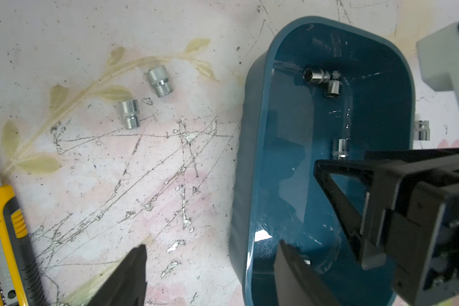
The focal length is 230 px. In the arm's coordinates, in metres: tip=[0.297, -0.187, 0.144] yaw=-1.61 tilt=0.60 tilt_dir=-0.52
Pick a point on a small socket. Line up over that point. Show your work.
Small socket: pixel (128, 108)
Spot straight below the gripper: (171, 195)
Offset right in the picture ≈ -0.038 m
Offset up in the picture ≈ 0.073 m
Picture right, in the arm's axes = (cos(yaw), sin(yaw)) = (cos(-1.61), sin(-1.61)) = (-0.039, -0.999)
Picture up, in the arm's axes = (-sin(yaw), cos(yaw)) = (0.999, -0.039)
Move = offset right × picture right + offset up × picture up = -0.038 × (-0.039, -0.999) + 0.073 × (0.999, -0.039) = (0.074, 0.035) m
New position = tip + move = (0.297, -0.187) + (0.074, 0.035) = (0.371, -0.152) m
Length of the move = √(0.074² + 0.035²) = 0.082 m
Lined up to begin with (within 0.02 m)? 0.082 ≥ 0.02, so no
